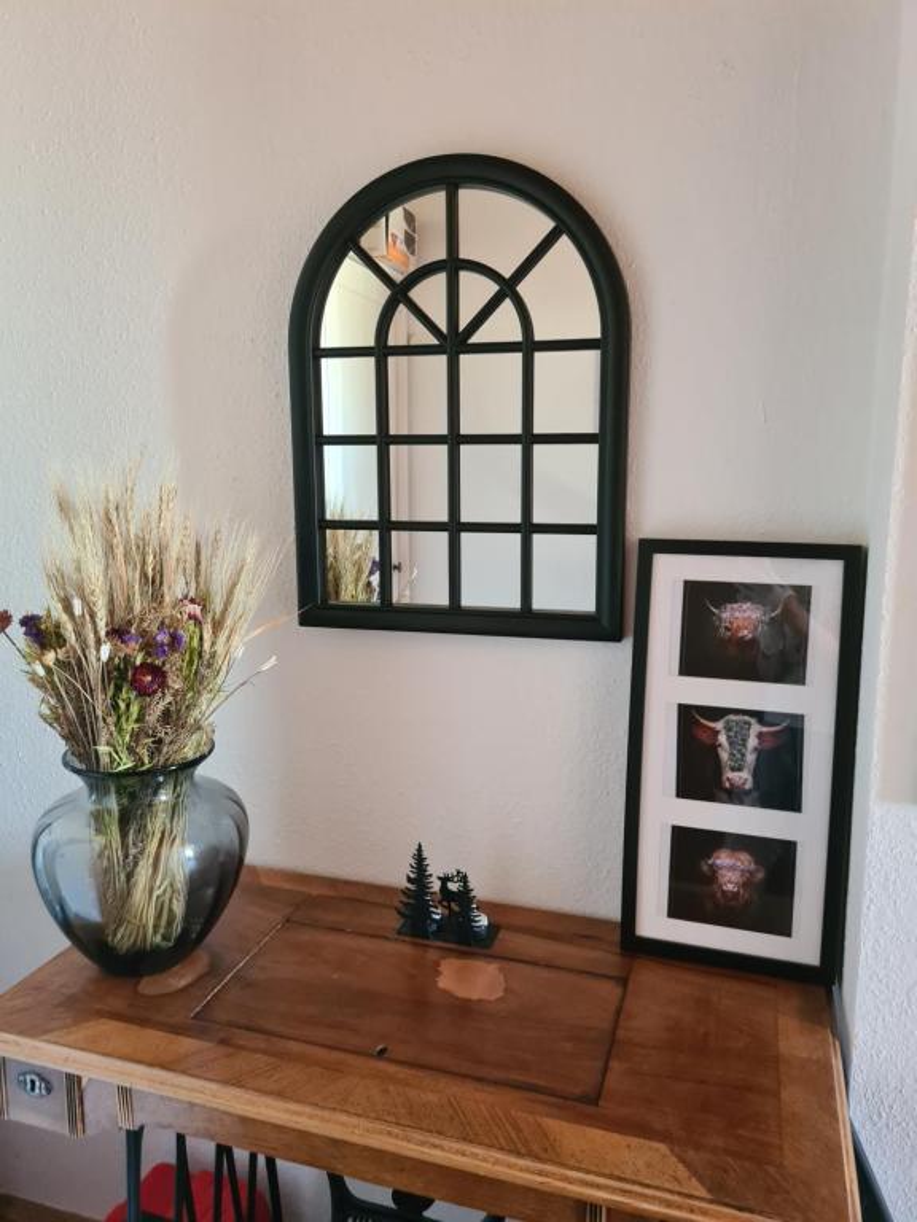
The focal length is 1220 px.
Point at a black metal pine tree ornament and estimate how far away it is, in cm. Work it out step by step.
Pixel: (417, 898)
Endpoints: (416, 936), (419, 842)
Apparent size = √((419 − 416)² + (936 − 842)²) = 94 px
Real size ≈ 11.8 cm
Distance = focal length × real size ÷ apparent size = 1220 × 11.8 ÷ 94 = 153.1 cm
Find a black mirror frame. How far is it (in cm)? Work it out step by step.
Pixel: (610, 398)
Endpoints: (448, 155), (476, 632)
Apparent size = √((476 − 448)² + (632 − 155)²) = 478 px
Real size ≈ 58.6 cm
Distance = focal length × real size ÷ apparent size = 1220 × 58.6 ÷ 478 = 149.6 cm
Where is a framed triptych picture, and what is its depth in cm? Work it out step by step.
Pixel: (742, 753)
Endpoints: (733, 966), (749, 546)
Apparent size = √((749 − 733)² + (966 − 546)²) = 420 px
Real size ≈ 49.4 cm
Distance = focal length × real size ÷ apparent size = 1220 × 49.4 ÷ 420 = 143.5 cm
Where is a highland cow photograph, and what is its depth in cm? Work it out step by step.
Pixel: (733, 880)
Endpoints: (669, 863), (792, 896)
Apparent size = √((792 − 669)² + (896 − 863)²) = 127 px
Real size ≈ 15.1 cm
Distance = focal length × real size ÷ apparent size = 1220 × 15.1 ÷ 127 = 145.1 cm
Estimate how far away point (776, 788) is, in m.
1.42
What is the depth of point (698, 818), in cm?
145.7
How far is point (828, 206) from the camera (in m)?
1.37
